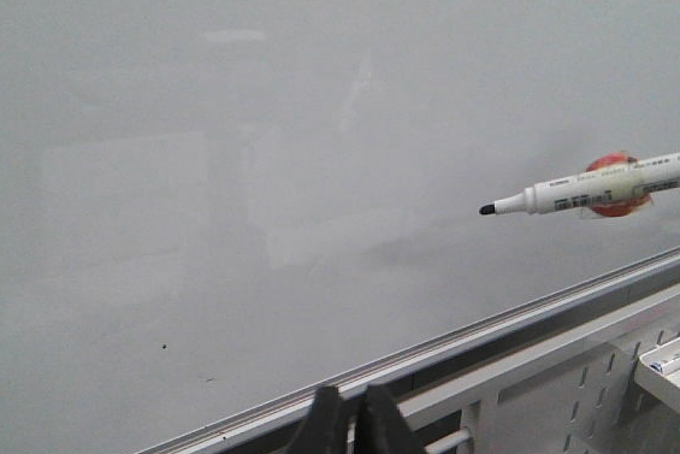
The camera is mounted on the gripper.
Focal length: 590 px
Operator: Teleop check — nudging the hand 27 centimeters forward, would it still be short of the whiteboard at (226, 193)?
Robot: No.
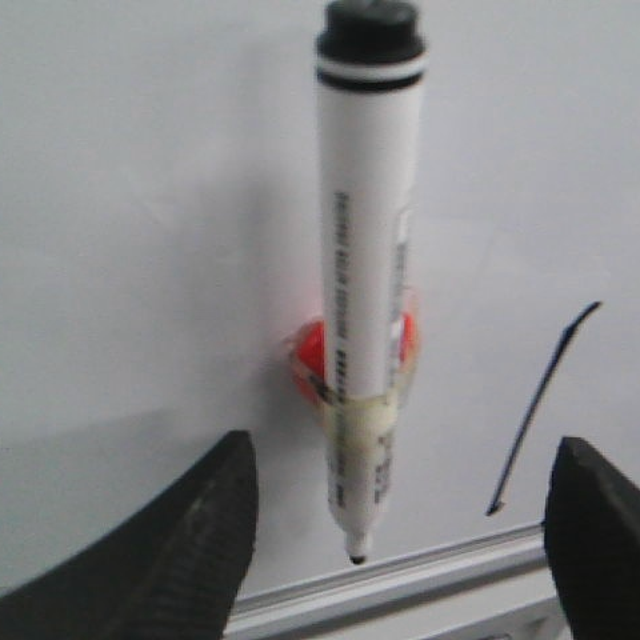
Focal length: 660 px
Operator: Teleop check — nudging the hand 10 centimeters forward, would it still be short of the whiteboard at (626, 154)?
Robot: No.
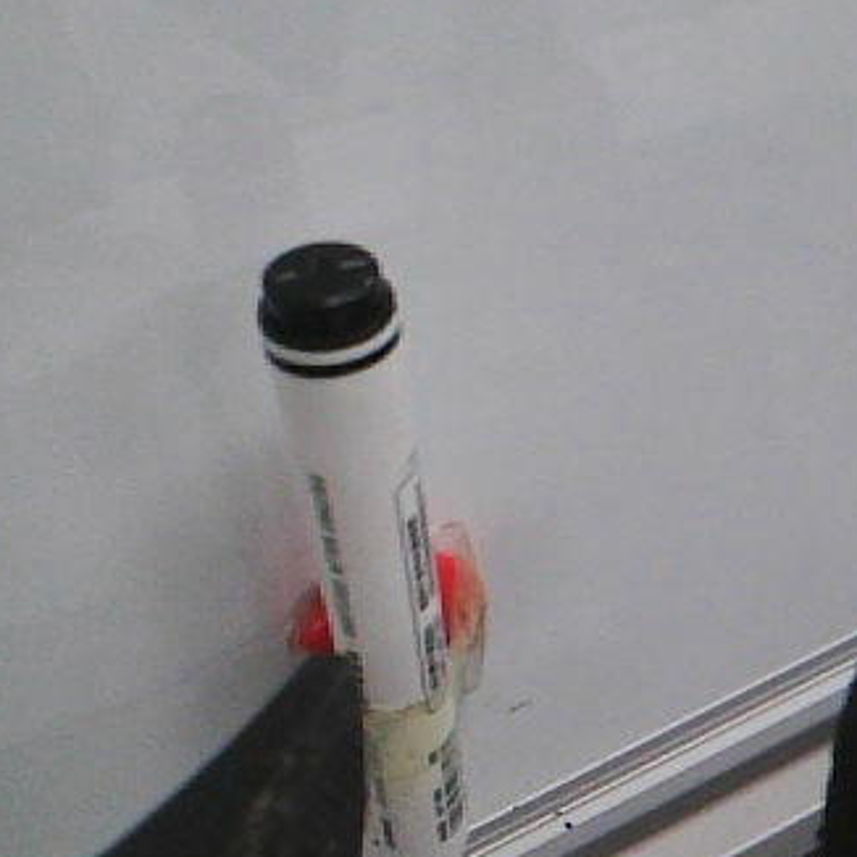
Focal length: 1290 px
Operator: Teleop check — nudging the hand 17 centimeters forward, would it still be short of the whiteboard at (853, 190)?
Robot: No.
